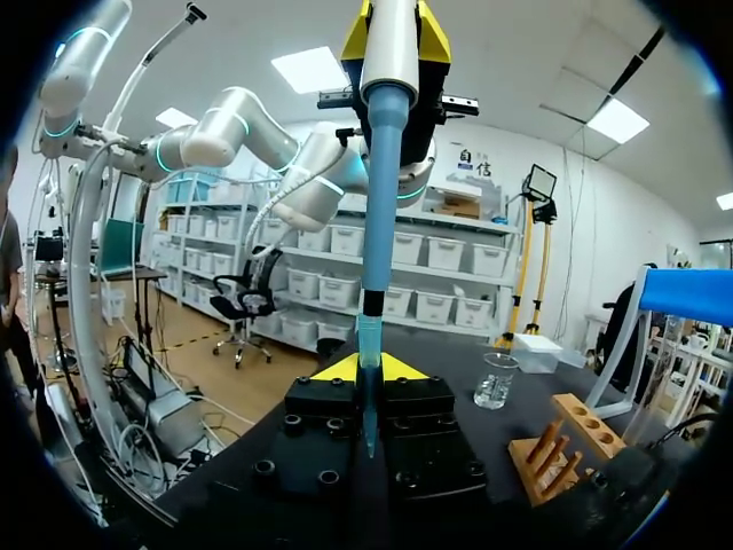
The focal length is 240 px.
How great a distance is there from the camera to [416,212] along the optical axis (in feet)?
5.977

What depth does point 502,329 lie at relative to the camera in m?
1.816

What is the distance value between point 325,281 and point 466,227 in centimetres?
126.2

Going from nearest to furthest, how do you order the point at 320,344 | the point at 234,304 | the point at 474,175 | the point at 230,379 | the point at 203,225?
1. the point at 230,379
2. the point at 234,304
3. the point at 320,344
4. the point at 474,175
5. the point at 203,225

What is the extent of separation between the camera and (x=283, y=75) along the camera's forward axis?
1658mm

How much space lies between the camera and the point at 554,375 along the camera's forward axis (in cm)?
41.2

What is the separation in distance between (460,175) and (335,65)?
1632 millimetres

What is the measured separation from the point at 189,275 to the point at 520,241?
3831mm

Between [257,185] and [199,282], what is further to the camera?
[199,282]

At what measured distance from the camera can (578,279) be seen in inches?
74.89

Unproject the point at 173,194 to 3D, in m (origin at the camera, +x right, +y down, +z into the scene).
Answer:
(-2.979, -1.107, 2.605)

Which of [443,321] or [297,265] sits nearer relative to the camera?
[443,321]

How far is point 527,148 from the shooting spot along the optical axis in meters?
2.039

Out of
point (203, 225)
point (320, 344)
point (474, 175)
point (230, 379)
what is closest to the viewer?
point (230, 379)

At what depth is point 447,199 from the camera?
2.033 metres

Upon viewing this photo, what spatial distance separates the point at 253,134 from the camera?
0.456 meters

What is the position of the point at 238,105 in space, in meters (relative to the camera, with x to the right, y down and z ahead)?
(-0.278, -0.339, 0.366)

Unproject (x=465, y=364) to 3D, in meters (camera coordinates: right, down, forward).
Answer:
(0.220, 0.226, 0.501)

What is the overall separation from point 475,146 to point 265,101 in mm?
2488

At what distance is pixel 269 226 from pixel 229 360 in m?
1.234

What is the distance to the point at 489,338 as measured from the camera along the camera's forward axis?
193.6cm

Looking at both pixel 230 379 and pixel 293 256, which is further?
pixel 293 256

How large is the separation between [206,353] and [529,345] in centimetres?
214.5
